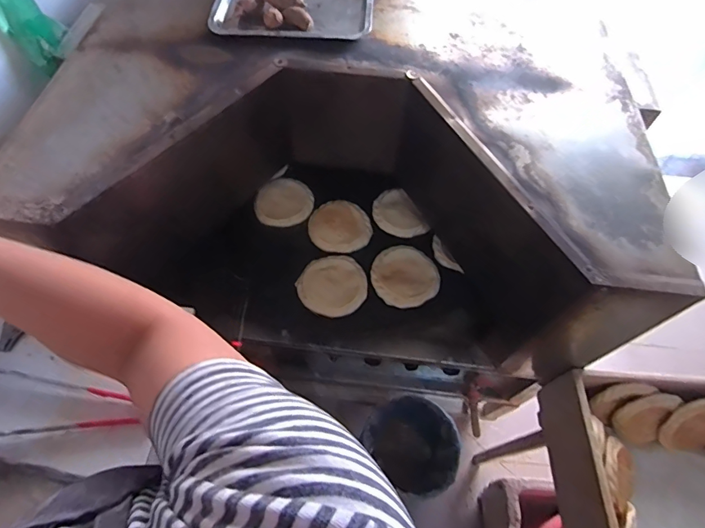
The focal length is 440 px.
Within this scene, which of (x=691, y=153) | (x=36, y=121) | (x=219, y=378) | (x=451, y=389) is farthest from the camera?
(x=691, y=153)

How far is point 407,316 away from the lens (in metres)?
0.906

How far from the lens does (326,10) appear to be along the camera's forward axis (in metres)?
0.859

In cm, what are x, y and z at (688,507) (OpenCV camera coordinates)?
(66.8, 47.9, 94.4)

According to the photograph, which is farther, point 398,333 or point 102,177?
point 398,333

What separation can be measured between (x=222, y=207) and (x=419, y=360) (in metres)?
0.539

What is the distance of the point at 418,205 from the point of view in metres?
1.007

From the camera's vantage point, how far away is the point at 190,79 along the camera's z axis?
0.740 m

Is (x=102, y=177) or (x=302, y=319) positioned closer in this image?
(x=102, y=177)

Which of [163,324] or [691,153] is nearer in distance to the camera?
[163,324]

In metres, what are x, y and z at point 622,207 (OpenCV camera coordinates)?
(0.384, -0.084, 0.637)

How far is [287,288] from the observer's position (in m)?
0.962

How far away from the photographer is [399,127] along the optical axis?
0.962 metres

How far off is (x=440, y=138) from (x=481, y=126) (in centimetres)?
23.4

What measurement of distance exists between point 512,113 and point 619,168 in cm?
18.0

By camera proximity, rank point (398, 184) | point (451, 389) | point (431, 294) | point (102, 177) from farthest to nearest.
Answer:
point (451, 389) → point (398, 184) → point (431, 294) → point (102, 177)

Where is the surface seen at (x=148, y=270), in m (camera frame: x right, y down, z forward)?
(-0.401, 0.009, 0.862)

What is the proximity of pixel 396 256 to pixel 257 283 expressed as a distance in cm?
30.7

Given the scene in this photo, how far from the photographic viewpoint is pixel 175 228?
2.798 ft

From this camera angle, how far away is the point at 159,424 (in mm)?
280

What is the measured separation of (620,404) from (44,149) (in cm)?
112.3

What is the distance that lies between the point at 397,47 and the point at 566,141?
1.150 ft

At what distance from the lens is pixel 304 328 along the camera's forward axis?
3.053 ft
